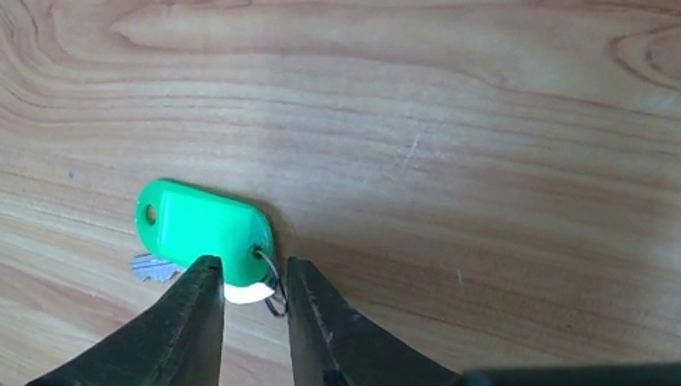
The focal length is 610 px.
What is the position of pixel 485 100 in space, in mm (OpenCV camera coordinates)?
(29, -19, 127)

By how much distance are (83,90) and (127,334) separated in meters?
0.107

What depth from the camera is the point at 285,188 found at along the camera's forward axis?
15.0 centimetres

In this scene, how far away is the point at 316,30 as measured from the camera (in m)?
0.140

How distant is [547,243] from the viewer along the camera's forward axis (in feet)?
0.414

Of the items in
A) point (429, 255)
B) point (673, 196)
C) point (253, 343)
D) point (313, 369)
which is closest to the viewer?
point (313, 369)

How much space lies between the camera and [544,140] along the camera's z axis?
4.86 inches

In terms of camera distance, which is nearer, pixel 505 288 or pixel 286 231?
pixel 505 288

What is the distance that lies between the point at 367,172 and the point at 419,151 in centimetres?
1.3

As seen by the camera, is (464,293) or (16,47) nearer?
(464,293)

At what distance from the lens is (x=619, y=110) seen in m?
0.117

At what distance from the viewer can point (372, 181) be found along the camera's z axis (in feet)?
0.459

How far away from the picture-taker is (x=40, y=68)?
0.181m

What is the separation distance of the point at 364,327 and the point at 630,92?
6.5 centimetres

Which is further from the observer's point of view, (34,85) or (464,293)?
(34,85)

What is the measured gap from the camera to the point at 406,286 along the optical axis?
140 millimetres

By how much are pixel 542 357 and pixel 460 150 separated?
0.046m

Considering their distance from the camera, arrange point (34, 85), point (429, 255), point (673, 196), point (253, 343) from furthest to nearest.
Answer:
point (34, 85) → point (253, 343) → point (429, 255) → point (673, 196)

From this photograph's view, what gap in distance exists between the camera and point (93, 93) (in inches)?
6.80

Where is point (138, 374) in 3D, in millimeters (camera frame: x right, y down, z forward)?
(-26, 23, 75)

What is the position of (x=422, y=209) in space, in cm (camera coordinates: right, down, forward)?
(1.7, 0.4, 13.6)

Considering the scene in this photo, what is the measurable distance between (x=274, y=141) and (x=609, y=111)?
0.239ft

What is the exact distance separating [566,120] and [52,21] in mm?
146
